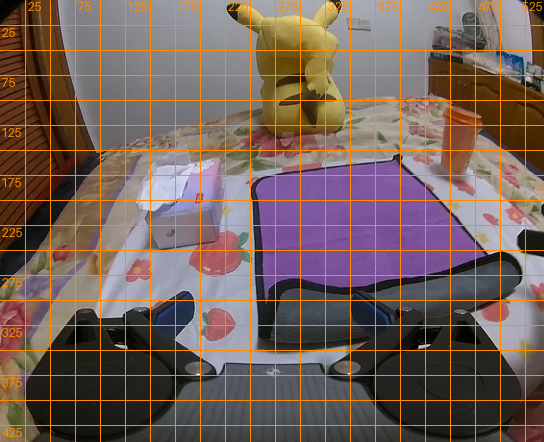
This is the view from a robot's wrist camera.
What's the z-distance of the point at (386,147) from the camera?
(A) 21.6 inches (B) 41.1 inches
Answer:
(A)
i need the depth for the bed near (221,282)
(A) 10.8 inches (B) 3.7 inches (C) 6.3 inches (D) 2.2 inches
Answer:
(A)
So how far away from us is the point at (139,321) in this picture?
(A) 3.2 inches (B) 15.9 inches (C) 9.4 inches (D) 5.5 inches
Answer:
(A)
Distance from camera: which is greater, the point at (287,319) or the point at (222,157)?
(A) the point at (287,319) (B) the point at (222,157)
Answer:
(B)
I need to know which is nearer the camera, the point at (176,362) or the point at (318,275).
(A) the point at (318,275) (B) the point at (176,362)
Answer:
(B)
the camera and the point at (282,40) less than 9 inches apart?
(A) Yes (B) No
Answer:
(B)
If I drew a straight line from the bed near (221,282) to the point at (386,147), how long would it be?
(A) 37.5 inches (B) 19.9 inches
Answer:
(B)
